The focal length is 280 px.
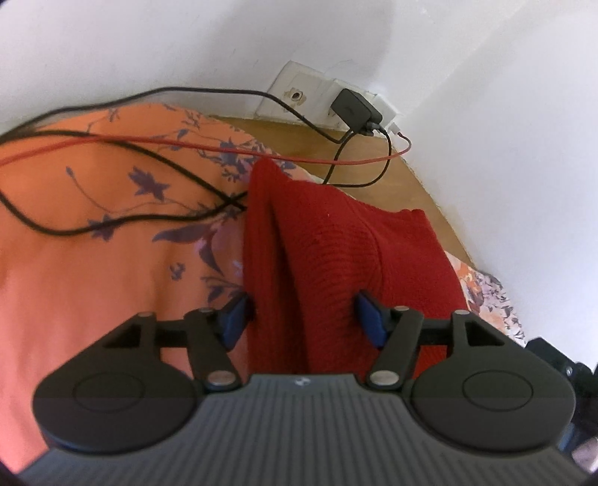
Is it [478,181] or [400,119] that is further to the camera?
[400,119]

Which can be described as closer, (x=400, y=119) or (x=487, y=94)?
(x=487, y=94)

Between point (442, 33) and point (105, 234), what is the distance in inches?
22.24

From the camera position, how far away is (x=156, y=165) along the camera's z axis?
0.653 ft

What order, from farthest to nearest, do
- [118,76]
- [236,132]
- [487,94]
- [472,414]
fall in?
[487,94] → [236,132] → [118,76] → [472,414]

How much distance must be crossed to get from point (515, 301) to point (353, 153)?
0.529 meters

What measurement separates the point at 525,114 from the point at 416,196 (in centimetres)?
33.7

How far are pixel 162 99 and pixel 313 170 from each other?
0.210 meters

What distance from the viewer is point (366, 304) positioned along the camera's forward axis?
0.400 feet

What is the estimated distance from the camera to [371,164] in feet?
1.650

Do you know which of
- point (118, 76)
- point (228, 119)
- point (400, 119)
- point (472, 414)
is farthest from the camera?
point (400, 119)

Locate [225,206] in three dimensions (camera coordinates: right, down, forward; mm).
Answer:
(-67, -22, 233)

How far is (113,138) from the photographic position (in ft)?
0.559

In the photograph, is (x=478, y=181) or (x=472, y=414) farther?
(x=478, y=181)

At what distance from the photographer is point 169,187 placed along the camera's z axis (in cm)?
20.2

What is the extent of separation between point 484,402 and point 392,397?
0.075ft

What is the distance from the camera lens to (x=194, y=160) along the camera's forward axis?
22.8 cm

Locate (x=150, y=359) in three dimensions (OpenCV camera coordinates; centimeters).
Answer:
(-4.1, 3.4, 6.1)

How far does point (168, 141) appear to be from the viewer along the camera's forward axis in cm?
20.9

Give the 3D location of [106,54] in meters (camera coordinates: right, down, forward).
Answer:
(-0.168, -0.151, 0.154)

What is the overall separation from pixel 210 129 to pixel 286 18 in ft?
0.485

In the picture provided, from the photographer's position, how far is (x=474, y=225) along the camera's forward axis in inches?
22.34

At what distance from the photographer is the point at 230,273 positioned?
0.673 ft
